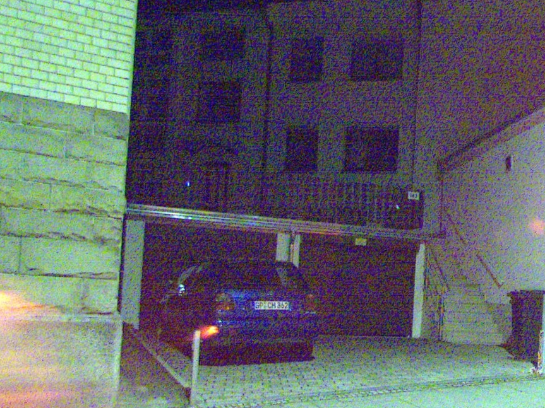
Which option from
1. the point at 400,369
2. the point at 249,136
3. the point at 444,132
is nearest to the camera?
the point at 400,369

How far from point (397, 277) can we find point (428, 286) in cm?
73

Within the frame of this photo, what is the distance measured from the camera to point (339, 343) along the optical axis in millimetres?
10430

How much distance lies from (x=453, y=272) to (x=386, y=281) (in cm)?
202

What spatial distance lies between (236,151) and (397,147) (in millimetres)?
5017

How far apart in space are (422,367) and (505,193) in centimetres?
536

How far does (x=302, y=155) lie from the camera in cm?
2339

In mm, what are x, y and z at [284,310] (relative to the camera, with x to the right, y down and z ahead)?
(169, 1362, 8319)

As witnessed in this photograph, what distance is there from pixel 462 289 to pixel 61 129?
31.1ft

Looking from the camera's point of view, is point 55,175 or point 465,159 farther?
point 465,159

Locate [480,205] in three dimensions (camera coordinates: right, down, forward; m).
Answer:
(4.55, 0.00, 13.14)

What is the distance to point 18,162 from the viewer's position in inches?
230

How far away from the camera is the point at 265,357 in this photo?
28.1 ft

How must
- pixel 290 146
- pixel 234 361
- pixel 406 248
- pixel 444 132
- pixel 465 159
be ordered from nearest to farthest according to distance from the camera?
pixel 234 361 < pixel 406 248 < pixel 465 159 < pixel 444 132 < pixel 290 146

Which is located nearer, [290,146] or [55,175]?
[55,175]

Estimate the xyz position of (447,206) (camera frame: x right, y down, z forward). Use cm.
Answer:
(446, 3, 1550)

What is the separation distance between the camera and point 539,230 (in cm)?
1020

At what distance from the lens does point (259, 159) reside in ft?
65.6

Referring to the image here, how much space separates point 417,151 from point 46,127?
1292 cm

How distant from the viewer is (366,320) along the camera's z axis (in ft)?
43.1

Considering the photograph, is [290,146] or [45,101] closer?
[45,101]

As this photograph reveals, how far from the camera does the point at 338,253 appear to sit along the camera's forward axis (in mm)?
13202

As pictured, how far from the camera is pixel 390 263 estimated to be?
1334 centimetres
